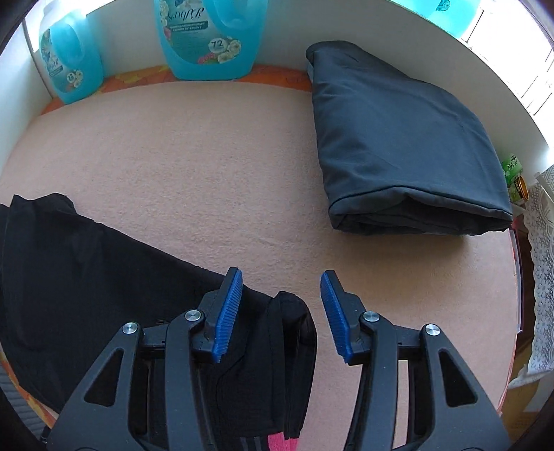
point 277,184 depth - 189 millimeters.
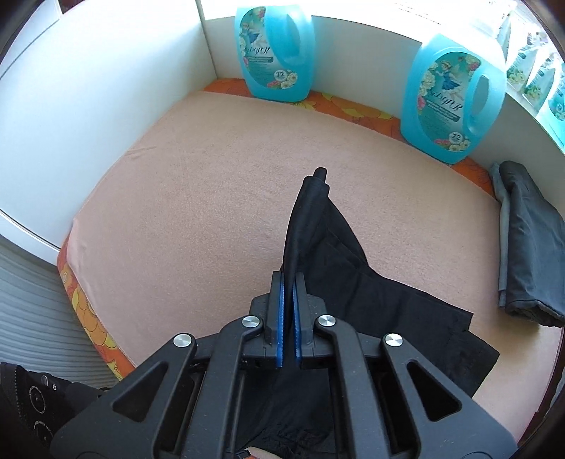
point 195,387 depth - 53 millimeters.
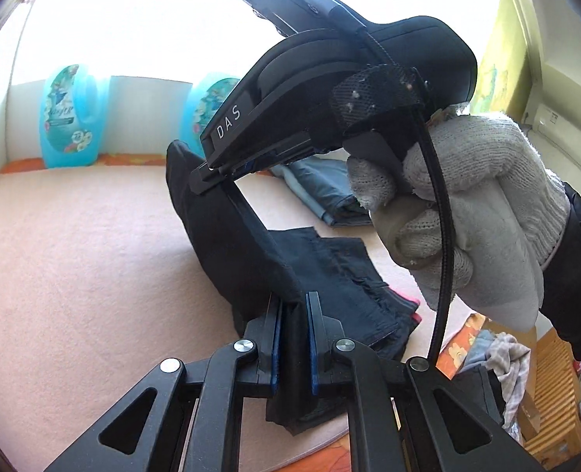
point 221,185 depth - 153 millimeters.
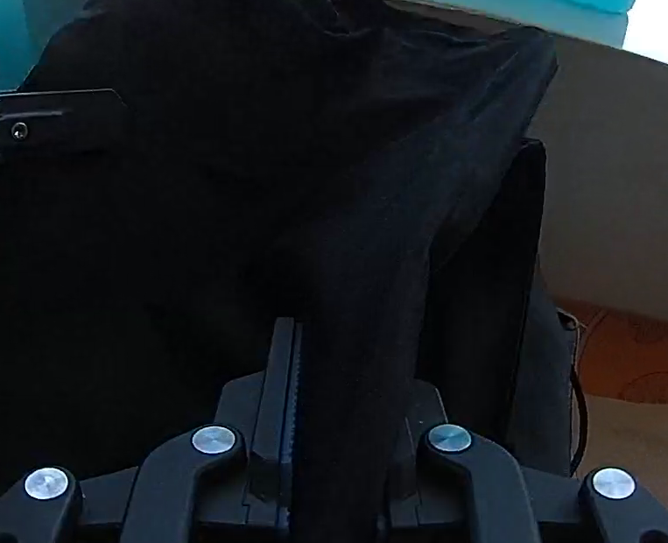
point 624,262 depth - 319 millimeters.
